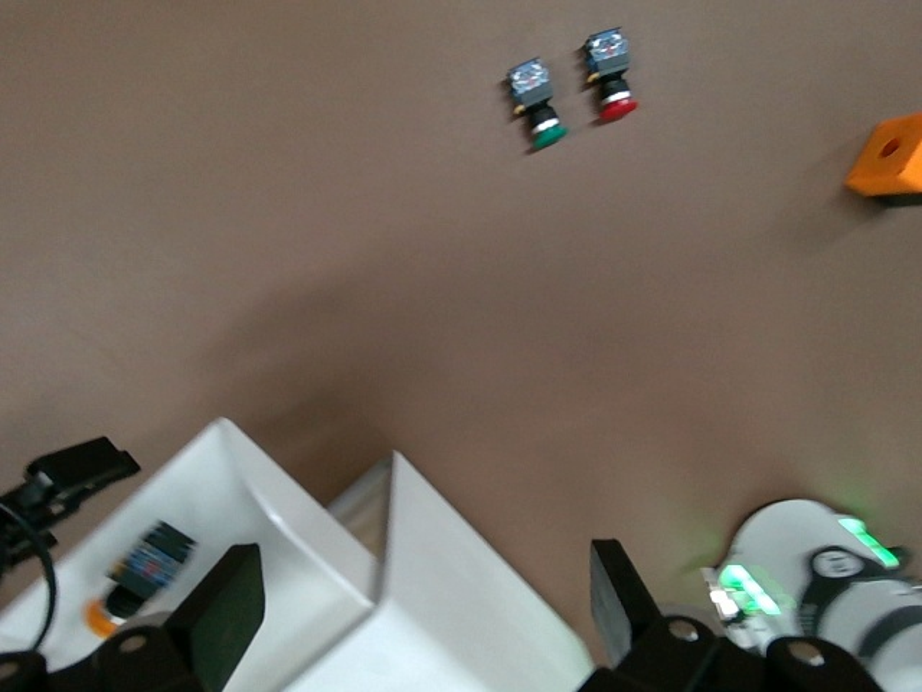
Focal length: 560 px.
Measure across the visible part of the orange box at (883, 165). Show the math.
Physical size: about 8.3 cm
Edge pixels: (883, 121), (883, 195)
Size in pixels = 195 - 121 = 74 px
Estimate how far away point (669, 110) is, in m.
0.588
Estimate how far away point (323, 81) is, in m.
0.556
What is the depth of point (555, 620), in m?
0.684
